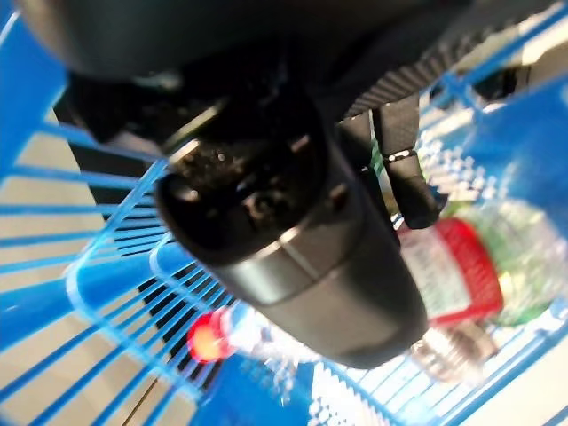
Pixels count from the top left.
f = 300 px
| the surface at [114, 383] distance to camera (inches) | 22 |
